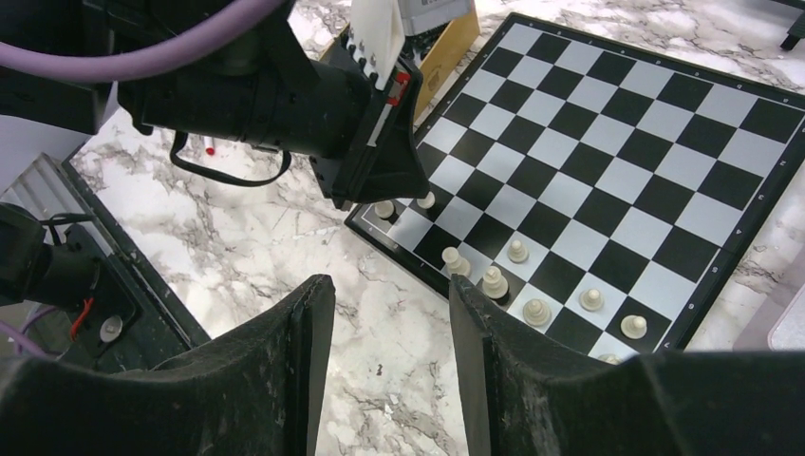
the white pawn seen at (632, 323) camera range (centimetres): 28
sideways move to the white pawn seen at (632, 323) (centimetres; positive means right): 16
side offset the board seen at (608, 154) (centimetres; use signs: + is right): 17
end effector to the board seen at (608, 154) axial (centimetres): 18
